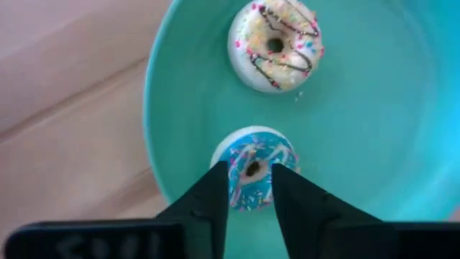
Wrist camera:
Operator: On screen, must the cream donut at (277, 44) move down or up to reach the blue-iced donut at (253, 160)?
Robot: down
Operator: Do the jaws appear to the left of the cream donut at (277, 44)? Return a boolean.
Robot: true
